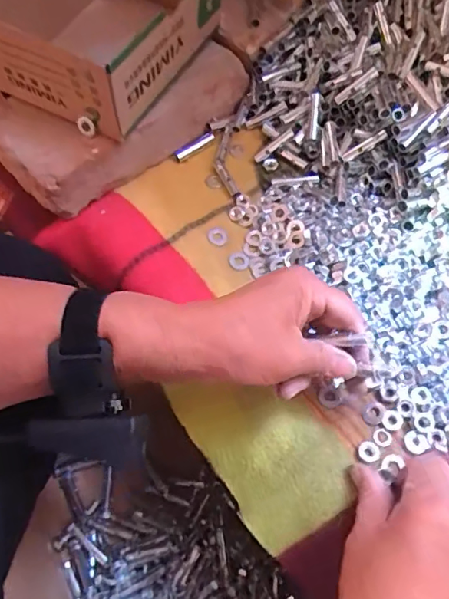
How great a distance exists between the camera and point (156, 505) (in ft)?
1.843

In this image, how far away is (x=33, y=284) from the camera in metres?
0.312

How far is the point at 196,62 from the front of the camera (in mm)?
474

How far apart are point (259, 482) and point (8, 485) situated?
176mm

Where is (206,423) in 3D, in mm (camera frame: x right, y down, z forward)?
(-13, 92, 376)

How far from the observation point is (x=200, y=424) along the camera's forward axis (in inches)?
14.83

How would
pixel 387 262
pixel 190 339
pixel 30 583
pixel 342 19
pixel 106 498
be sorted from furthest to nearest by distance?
pixel 106 498 > pixel 342 19 > pixel 30 583 > pixel 387 262 > pixel 190 339

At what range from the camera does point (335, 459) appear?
0.336 metres

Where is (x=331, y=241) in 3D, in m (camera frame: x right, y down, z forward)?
(0.089, -0.048, 0.411)

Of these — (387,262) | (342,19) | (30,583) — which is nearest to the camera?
(387,262)

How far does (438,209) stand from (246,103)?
21.7 centimetres

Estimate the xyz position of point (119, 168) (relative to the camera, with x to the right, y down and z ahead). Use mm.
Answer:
(-92, -116, 442)

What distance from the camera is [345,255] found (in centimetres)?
40.4

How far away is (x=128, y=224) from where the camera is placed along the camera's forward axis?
0.436 m

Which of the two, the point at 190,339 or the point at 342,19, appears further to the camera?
the point at 342,19

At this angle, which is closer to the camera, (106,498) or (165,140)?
(165,140)

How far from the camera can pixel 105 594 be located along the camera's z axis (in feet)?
1.646

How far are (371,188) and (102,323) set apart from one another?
278mm

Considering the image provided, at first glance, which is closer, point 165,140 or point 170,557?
point 165,140

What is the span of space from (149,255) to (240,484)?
19.3cm

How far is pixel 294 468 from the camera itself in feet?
1.123

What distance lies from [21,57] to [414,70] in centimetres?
33.9

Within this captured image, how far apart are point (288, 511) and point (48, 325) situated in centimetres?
19.6
